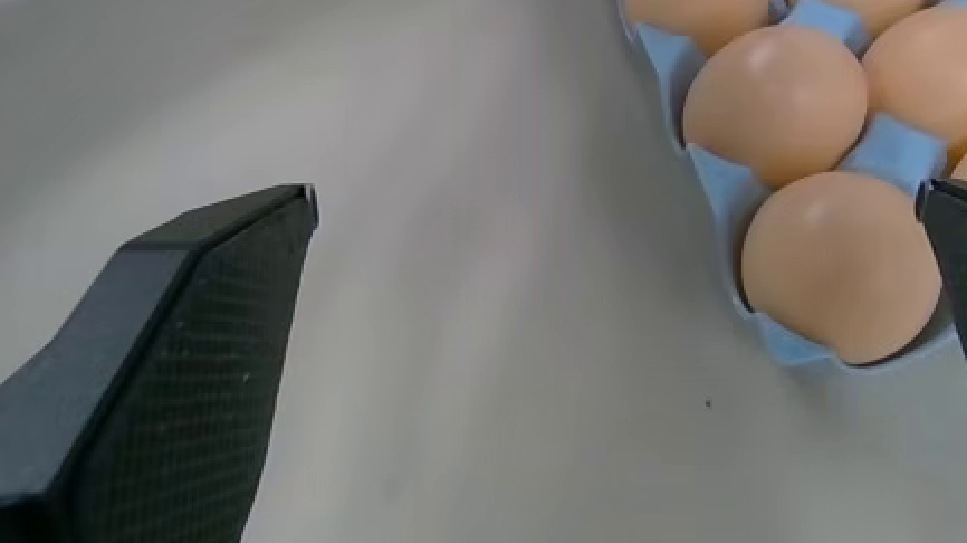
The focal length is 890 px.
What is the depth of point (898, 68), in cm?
23.7
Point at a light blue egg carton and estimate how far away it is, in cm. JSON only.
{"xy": [889, 153], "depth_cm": 22.2}
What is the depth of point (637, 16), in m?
0.260
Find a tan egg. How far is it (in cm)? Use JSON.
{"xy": [840, 267], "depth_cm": 19.0}
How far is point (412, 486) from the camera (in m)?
0.182
